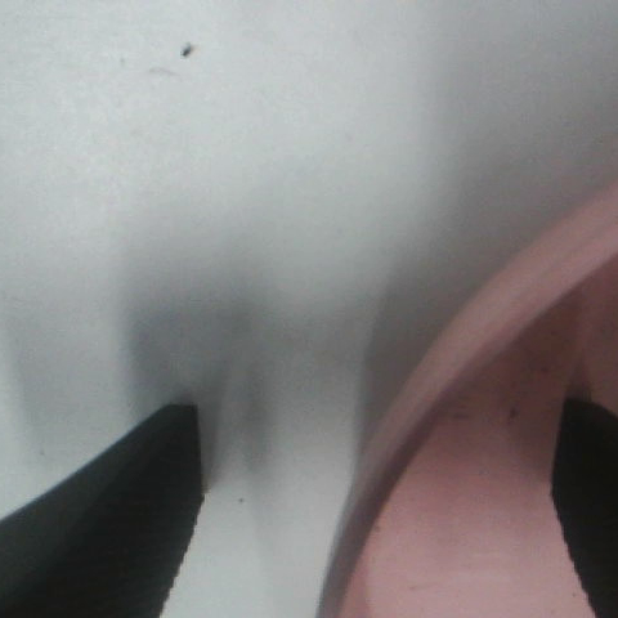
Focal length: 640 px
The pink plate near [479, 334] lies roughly 29 mm from the fingertips.
